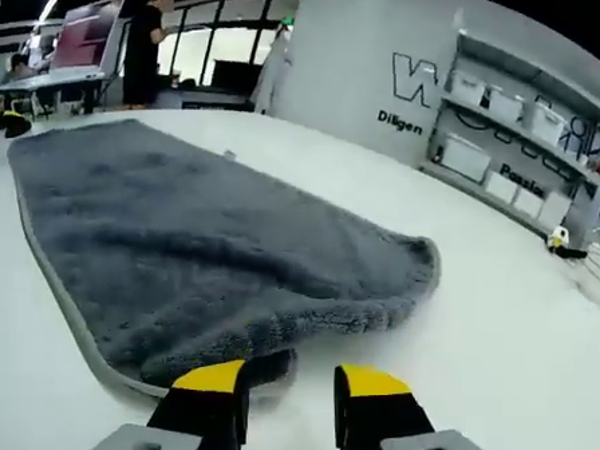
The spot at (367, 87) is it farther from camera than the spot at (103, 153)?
Yes.
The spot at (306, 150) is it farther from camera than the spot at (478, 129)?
No.
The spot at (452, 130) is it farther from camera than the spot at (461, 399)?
Yes.
